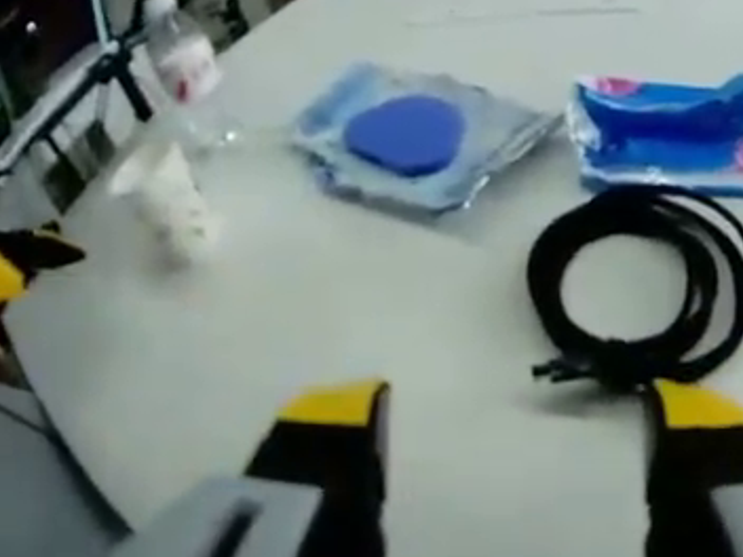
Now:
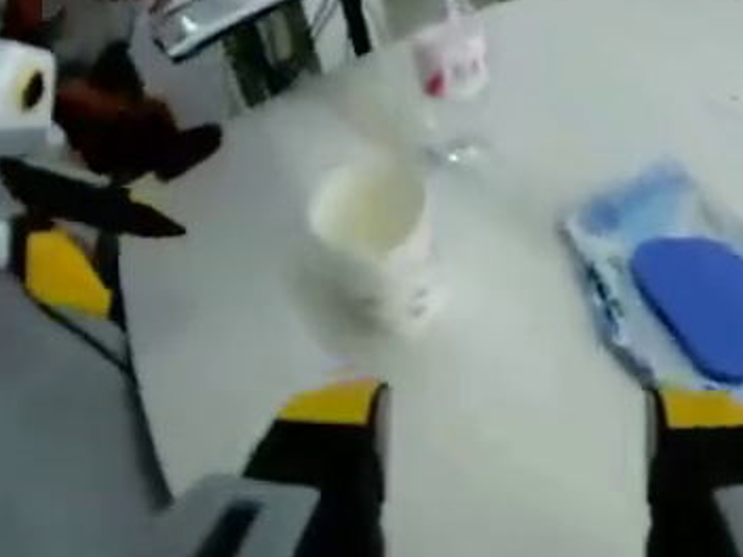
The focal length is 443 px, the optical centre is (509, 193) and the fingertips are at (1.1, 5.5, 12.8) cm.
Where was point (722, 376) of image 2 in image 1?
[417, 170]
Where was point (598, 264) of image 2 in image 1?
[318, 150]
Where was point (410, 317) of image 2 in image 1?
[195, 238]
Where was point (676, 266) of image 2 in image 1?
[374, 123]
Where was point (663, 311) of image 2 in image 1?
[369, 154]
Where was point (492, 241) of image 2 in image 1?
[249, 177]
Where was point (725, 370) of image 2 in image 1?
[418, 164]
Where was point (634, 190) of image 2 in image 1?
[336, 93]
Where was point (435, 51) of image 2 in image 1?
[176, 68]
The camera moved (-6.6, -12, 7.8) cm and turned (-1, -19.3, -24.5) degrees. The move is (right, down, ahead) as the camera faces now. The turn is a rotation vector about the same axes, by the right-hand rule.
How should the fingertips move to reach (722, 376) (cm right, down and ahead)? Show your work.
Match in image 1: (417, 170)
Lens distortion: too large to triangulate
Depth by eye ≈ 20.3 cm
Right of the camera ≈ 11.4 cm
Down from the camera ≈ 9.8 cm
From the fingertips = (right, down, depth) - fingertips = (11.4, 9.8, 20.3) - (1.1, 5.5, 12.8) = (10.3, 4.3, 7.5) cm
Between the fingers? no
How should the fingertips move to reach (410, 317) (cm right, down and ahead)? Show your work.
Match in image 1: (195, 238)
Lens distortion: too large to triangulate
Depth by eye ≈ 24.4 cm
Right of the camera ≈ -5.7 cm
Down from the camera ≈ 7.1 cm
From the fingertips = (right, down, depth) - fingertips = (-5.7, 7.1, 24.4) - (1.1, 5.5, 12.8) = (-6.8, 1.6, 11.6) cm
Between the fingers? no
